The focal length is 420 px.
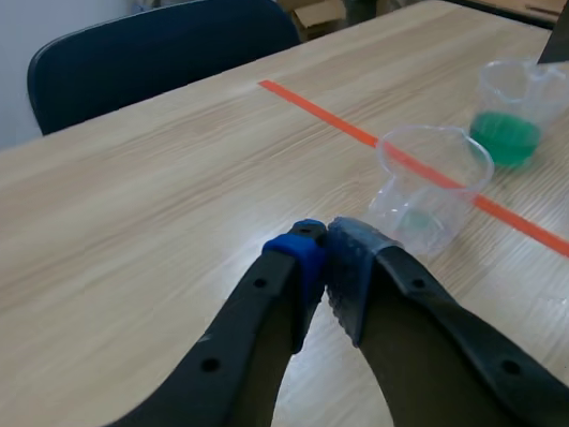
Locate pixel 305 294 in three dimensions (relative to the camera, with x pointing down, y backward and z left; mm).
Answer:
(18, -94, -5)

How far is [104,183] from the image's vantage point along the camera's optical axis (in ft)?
1.478

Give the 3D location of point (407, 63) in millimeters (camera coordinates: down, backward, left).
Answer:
(-242, -680, -200)

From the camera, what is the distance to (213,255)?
0.379 metres

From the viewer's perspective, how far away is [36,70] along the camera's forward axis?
52.3 cm

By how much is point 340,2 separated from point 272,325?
2633mm

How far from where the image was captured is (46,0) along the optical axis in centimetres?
113.8

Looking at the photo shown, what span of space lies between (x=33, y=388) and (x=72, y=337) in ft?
0.137

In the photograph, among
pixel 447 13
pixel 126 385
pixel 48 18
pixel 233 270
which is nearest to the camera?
pixel 126 385

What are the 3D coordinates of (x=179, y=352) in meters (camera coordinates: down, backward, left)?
(0.103, -0.311, 0.078)

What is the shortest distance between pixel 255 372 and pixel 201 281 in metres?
0.307

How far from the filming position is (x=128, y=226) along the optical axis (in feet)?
1.326

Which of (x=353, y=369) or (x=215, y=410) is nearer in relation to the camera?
(x=215, y=410)

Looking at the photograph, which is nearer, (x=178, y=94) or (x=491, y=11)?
(x=178, y=94)

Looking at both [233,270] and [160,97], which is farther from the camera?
[160,97]

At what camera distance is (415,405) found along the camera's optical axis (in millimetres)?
73

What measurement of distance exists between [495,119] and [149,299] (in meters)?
0.387

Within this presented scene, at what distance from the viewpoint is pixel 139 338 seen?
319 mm

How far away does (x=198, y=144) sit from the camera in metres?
0.506

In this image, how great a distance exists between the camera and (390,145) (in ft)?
1.252

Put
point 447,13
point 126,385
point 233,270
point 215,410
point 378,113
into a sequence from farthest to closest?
point 447,13 > point 378,113 > point 233,270 > point 126,385 > point 215,410

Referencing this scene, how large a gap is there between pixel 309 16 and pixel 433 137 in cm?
212.0

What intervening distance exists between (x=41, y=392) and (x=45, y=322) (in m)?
0.058
